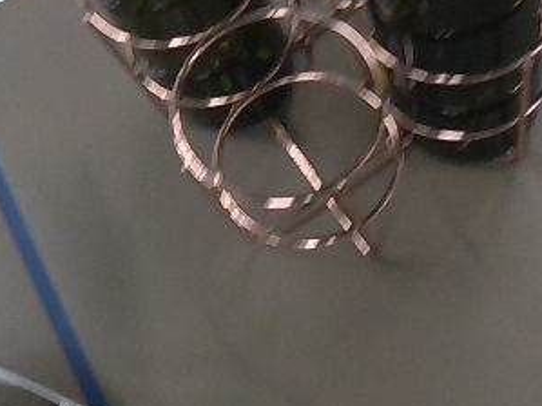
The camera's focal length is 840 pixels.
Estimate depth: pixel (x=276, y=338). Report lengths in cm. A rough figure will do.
Around 42 cm.

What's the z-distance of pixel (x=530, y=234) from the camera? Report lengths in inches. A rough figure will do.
Around 16 in.

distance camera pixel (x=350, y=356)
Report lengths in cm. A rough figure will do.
Around 41 cm.

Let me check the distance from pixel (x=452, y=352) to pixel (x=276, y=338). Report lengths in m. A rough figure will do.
Around 0.09 m.

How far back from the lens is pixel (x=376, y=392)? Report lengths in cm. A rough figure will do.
Around 40 cm.

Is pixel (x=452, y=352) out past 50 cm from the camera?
No.

